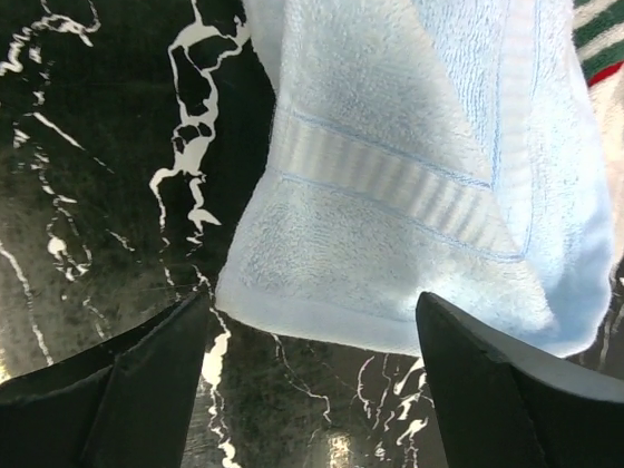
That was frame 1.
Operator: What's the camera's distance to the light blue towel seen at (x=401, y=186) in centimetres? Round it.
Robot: About 14 centimeters
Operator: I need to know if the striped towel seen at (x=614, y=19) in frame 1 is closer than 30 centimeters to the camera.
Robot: Yes
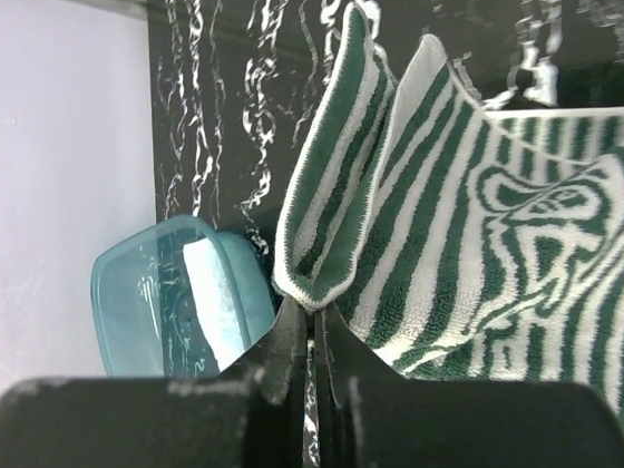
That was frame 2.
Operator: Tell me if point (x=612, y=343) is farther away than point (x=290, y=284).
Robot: Yes
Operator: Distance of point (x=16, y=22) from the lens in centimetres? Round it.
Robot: About 54 centimeters
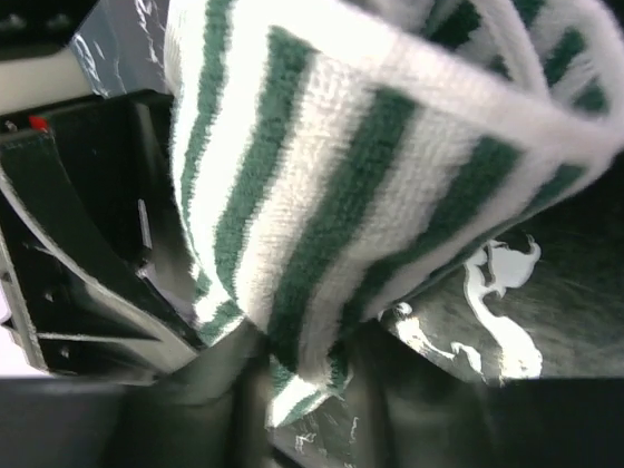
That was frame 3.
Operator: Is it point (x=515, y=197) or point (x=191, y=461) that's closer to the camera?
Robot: Point (x=191, y=461)
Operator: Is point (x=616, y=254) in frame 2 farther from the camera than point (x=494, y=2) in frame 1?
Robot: Yes
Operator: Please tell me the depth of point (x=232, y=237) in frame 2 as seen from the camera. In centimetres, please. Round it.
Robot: About 47 centimeters
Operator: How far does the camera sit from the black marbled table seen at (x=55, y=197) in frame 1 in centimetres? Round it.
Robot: About 17 centimeters
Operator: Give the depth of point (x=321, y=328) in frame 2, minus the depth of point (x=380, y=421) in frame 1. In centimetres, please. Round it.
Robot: -14 centimeters
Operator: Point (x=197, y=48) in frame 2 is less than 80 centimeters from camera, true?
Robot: Yes
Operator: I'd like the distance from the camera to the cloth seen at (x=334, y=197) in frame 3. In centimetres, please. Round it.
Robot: About 8 centimeters
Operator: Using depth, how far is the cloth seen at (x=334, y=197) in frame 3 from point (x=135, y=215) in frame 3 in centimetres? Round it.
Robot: About 15 centimeters
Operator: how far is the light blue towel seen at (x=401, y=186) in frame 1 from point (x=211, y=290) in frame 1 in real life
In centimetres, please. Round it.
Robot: About 10 centimeters
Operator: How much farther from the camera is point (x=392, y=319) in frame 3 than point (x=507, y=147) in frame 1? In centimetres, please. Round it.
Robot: 4 centimeters
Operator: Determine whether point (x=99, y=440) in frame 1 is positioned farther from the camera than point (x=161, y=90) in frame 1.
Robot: No
